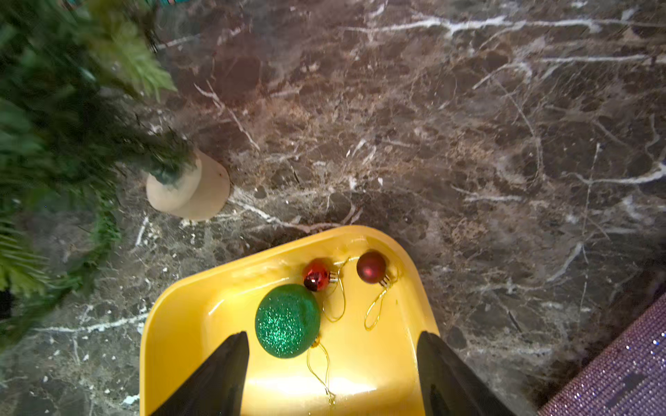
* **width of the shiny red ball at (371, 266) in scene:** 2.6 cm.
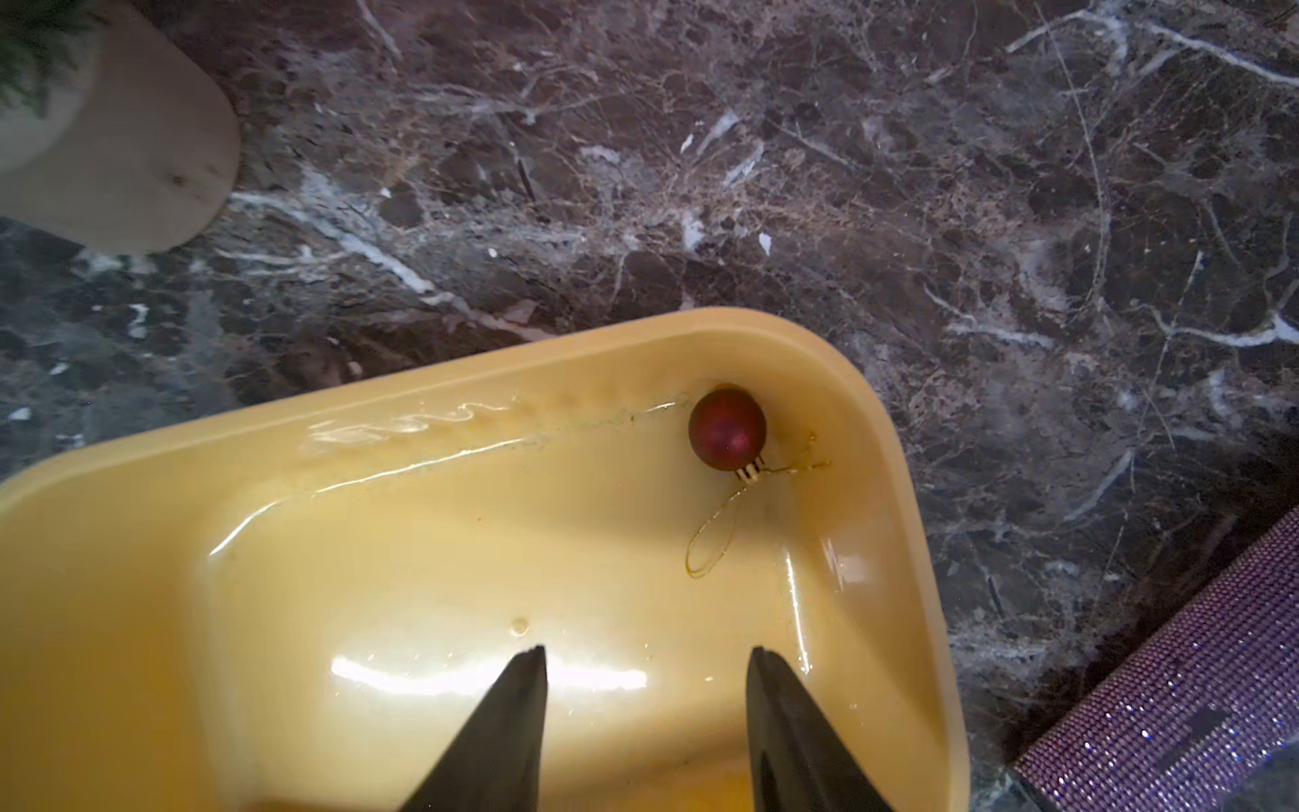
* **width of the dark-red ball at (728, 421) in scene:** 2.7 cm.
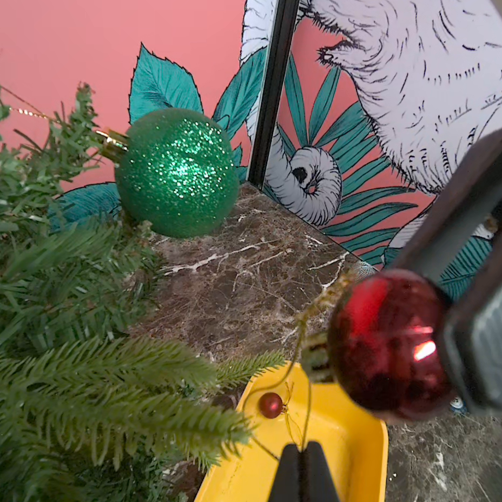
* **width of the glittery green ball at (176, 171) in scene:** 5.1 cm.
